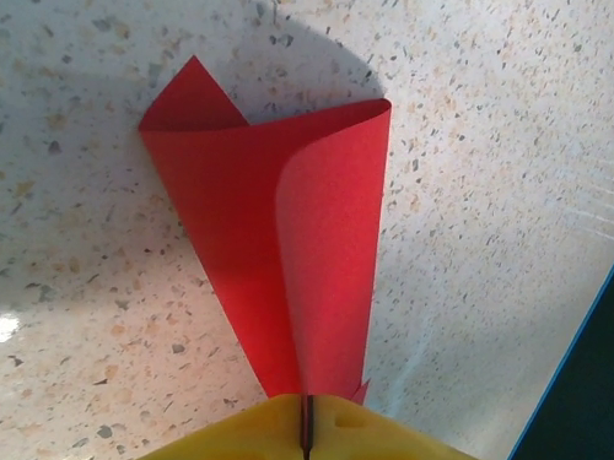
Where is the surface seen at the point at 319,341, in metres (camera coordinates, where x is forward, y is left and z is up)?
(0.149, -0.004, -0.035)

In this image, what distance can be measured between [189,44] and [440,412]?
287 millimetres

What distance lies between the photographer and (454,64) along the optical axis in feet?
0.52

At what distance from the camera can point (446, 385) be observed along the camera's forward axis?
11.55 inches

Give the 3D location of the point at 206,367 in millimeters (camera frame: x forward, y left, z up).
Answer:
(133, 28, -39)

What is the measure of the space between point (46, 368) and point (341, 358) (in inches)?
4.10

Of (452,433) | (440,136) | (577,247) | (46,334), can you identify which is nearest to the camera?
(46,334)

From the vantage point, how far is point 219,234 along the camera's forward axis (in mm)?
107

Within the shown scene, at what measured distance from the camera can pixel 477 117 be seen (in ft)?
0.60

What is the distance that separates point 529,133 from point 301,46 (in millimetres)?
153

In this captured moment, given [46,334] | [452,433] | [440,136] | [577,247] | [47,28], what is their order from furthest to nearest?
[577,247] > [452,433] > [440,136] > [46,334] > [47,28]

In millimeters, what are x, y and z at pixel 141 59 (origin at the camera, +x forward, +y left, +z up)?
(87, 30, 31)

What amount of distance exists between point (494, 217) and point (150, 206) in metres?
0.18

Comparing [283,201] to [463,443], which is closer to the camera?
[283,201]

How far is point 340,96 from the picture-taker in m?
0.13

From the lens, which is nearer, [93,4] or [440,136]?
[93,4]

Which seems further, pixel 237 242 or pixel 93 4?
pixel 237 242

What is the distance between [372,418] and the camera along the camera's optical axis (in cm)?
7.7

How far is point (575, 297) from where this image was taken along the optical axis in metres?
0.46

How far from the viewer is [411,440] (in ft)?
0.23

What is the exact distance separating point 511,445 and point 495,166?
0.49 meters

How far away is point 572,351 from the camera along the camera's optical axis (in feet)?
2.12
